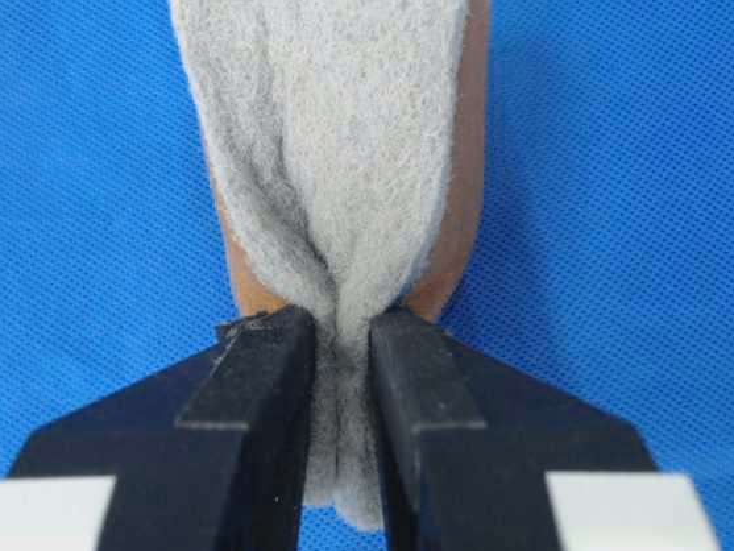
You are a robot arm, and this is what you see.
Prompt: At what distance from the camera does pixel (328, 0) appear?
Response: About 6.0 in.

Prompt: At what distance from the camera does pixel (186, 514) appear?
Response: About 2.8 in.

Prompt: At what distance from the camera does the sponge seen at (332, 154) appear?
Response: About 6.1 in.

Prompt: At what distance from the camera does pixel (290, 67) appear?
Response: About 6.1 in.

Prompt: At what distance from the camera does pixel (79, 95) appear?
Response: About 7.5 in.

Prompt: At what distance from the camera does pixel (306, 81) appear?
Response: About 6.1 in.

